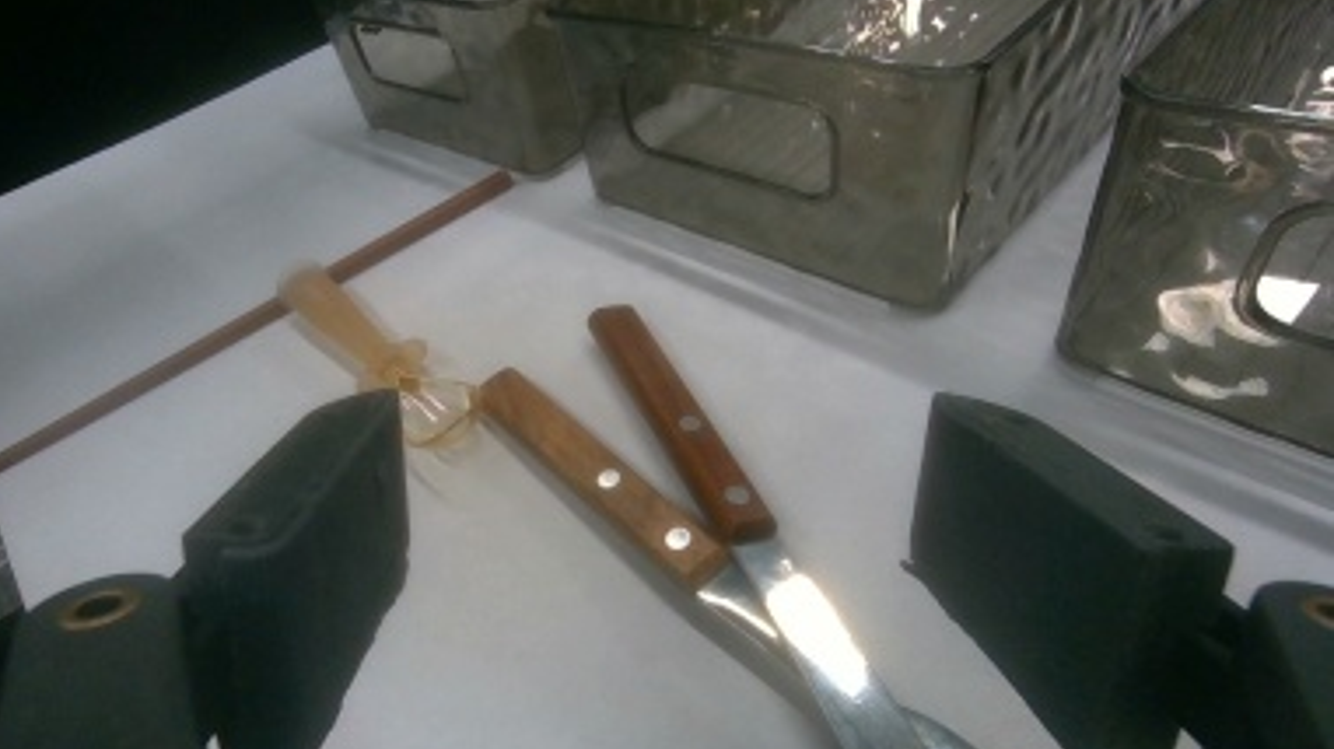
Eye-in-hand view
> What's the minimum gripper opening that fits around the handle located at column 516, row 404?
I'd say 1.5 cm.
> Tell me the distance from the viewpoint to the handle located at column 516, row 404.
Estimated at 22.3 cm.
